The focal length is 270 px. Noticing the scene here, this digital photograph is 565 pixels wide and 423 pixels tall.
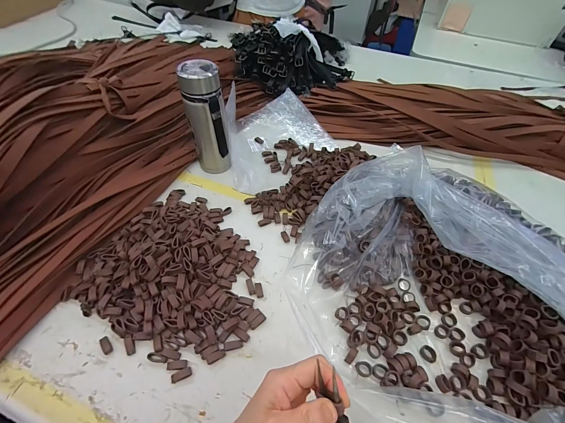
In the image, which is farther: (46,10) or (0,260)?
(46,10)

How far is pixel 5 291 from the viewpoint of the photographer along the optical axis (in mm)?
354

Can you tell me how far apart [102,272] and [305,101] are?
0.583 metres

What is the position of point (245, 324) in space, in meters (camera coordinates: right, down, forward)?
(-0.050, 0.154, 0.371)

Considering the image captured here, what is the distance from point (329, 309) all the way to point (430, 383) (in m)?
0.146

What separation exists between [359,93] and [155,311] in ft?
2.197

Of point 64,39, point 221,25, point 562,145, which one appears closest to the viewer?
point 562,145

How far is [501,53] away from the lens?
1.031 m

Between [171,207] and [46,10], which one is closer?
[171,207]

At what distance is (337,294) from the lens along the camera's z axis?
40.7 cm

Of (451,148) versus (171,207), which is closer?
(171,207)

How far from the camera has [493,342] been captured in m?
0.359

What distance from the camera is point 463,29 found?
1.139 meters

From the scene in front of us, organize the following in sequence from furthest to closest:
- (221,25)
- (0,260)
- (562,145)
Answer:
(221,25)
(562,145)
(0,260)

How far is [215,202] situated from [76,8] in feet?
4.180

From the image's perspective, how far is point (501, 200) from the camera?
497mm

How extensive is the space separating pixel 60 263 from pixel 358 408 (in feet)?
1.440

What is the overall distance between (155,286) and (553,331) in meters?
0.521

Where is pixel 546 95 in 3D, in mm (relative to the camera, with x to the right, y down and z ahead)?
(812, -358, 836)

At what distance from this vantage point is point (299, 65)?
72.2 centimetres

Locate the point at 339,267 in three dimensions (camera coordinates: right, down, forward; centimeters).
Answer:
(9.0, 8.8, 42.7)

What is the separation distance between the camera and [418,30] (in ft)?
3.772

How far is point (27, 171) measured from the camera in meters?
0.409
